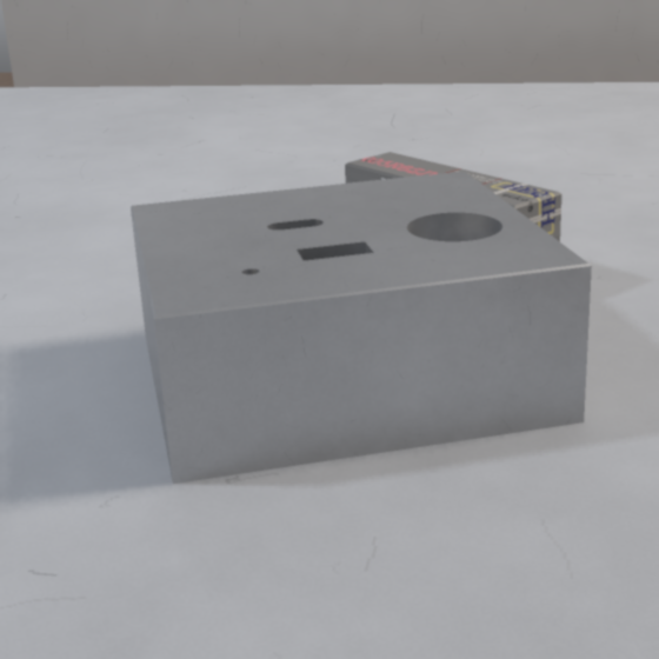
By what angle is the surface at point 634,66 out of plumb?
0°.
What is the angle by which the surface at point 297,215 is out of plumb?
88°.
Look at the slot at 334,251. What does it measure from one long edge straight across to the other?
1 cm.
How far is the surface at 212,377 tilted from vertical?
0°.
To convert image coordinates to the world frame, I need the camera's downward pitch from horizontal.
23°.
